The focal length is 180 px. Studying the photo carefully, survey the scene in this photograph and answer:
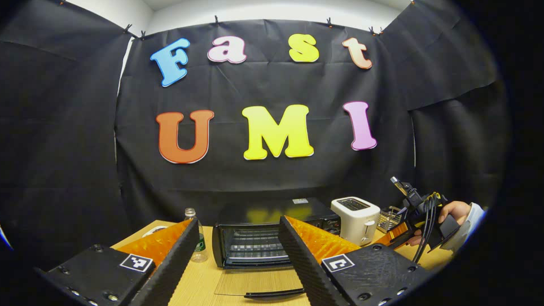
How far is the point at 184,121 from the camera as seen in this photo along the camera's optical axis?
790mm

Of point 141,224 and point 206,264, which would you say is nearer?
point 206,264

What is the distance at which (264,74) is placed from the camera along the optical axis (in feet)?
2.83

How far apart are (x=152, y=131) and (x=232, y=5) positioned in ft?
3.93

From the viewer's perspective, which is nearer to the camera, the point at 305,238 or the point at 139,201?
the point at 305,238

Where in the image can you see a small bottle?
[196, 243]

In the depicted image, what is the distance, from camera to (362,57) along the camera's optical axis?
2.921 ft

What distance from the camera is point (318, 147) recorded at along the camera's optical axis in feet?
2.75

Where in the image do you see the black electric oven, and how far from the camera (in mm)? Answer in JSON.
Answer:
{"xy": [272, 217], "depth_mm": 434}

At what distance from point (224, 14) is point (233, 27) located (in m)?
0.21

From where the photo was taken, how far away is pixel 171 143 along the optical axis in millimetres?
769

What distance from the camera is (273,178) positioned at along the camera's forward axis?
2.657 ft

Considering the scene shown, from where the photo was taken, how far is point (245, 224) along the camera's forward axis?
383 millimetres

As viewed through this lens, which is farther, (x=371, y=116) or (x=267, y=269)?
(x=371, y=116)

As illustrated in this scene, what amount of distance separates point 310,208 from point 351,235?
6.72 inches

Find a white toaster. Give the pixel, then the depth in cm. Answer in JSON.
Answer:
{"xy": [356, 217], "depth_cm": 45.1}

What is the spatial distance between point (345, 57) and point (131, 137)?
51.57 inches

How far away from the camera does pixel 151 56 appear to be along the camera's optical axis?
0.75 m

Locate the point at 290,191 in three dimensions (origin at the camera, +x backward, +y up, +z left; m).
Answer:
(-0.809, -0.197, -0.087)

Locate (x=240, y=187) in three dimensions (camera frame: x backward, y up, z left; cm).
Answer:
(-79.3, -18.0, 14.0)
